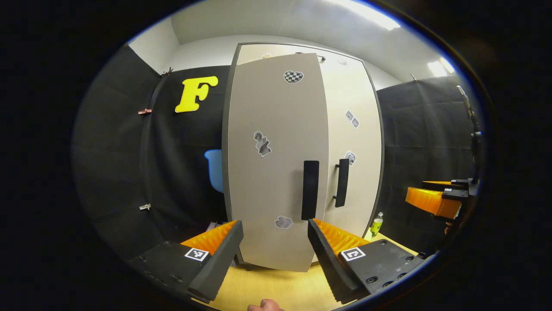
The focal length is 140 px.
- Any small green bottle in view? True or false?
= true
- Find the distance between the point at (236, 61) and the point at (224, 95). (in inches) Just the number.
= 22
